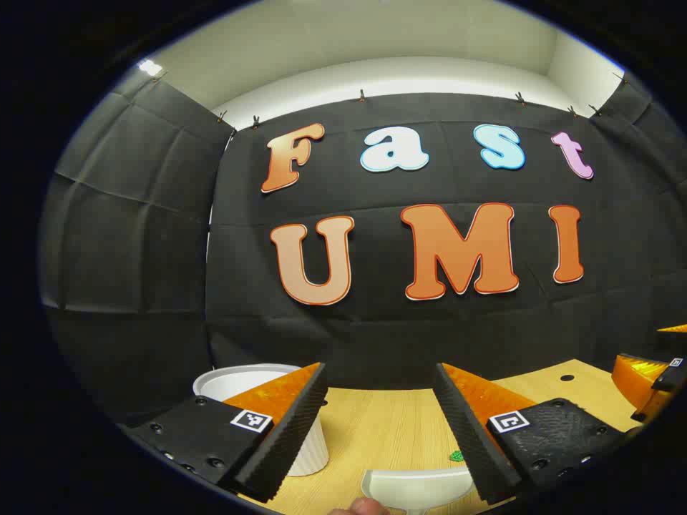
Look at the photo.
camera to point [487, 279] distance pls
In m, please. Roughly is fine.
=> 0.52 m
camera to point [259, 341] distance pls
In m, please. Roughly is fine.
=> 0.70 m
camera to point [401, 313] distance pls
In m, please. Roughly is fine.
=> 0.59 m
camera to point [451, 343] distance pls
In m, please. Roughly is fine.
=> 0.56 m
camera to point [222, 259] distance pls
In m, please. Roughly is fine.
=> 0.74 m
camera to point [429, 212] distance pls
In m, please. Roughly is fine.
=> 0.57 m
